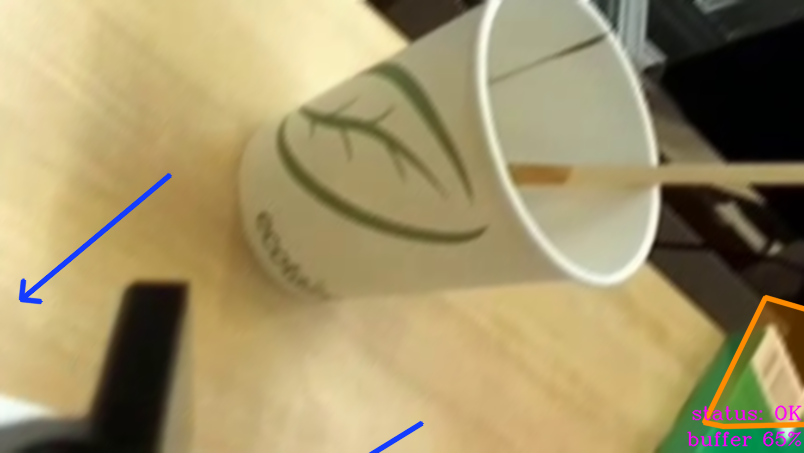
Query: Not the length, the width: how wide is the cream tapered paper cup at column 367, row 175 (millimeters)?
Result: That'd be about 74 mm.
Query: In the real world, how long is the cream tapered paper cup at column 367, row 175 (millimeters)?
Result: About 124 mm, I think.
